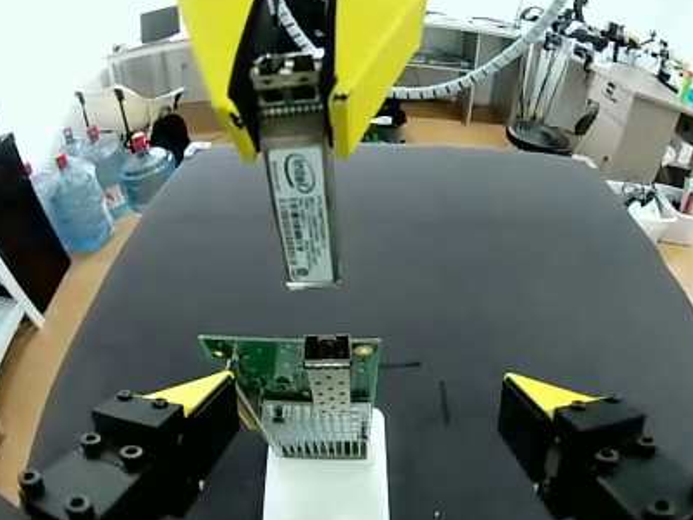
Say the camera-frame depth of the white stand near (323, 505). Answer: about 19.0 cm
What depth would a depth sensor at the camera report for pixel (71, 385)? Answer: about 24.8 cm
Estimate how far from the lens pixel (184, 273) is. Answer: about 35.2 cm
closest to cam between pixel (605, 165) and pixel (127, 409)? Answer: pixel (127, 409)
